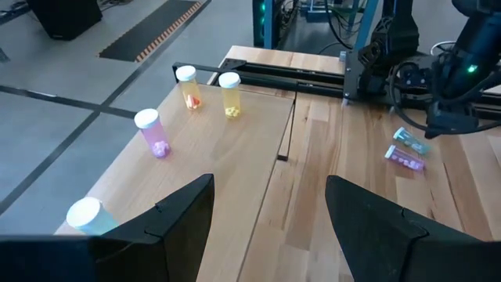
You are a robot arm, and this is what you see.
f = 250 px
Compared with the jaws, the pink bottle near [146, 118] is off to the left.
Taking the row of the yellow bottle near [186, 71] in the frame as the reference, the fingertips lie below it.
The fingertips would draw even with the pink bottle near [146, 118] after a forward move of 18 centimetres.
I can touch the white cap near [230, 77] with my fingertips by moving 4 centimetres left, 2 centimetres up and 25 centimetres forward.
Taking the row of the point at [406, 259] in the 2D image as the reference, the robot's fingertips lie above it.
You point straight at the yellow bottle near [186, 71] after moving 10 centimetres left and 3 centimetres up.
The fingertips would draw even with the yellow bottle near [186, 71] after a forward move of 26 centimetres.
